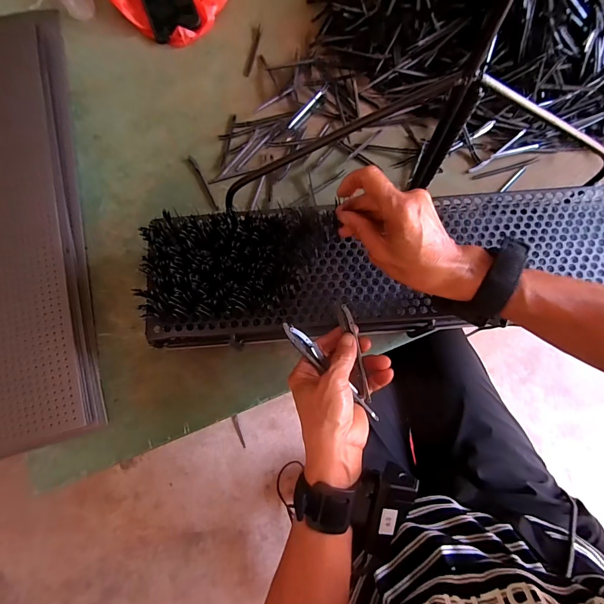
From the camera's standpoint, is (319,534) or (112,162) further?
(112,162)

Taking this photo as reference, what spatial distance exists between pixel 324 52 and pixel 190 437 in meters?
0.933

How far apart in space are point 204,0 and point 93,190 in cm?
35.2

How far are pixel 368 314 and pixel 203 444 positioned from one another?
0.777m

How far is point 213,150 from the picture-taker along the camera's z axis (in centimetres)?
52.5

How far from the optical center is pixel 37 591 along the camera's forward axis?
0.883 m

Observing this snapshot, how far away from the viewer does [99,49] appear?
0.585 meters

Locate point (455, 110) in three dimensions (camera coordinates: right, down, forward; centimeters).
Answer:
(12.7, -15.8, 29.2)

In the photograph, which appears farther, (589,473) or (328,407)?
(589,473)

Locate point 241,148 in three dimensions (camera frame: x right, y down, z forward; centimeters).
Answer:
(-8.9, -22.8, 52.7)

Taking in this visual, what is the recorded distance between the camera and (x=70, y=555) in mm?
912

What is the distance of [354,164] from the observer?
0.511 meters

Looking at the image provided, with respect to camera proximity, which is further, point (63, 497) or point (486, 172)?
point (63, 497)

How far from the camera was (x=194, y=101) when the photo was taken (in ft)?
1.792

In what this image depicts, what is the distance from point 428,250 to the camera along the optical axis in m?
0.284

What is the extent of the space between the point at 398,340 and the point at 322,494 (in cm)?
22.6

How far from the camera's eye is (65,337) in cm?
42.6

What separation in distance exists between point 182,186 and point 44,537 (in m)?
0.993

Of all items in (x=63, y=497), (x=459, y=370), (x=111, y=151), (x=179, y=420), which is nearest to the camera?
(x=179, y=420)

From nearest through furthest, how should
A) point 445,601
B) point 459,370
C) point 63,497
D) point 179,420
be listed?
point 445,601
point 179,420
point 459,370
point 63,497

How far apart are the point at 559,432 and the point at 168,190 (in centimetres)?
111.1

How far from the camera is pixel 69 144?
53.5 cm

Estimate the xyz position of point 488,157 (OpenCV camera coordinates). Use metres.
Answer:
(0.264, -0.204, 0.500)
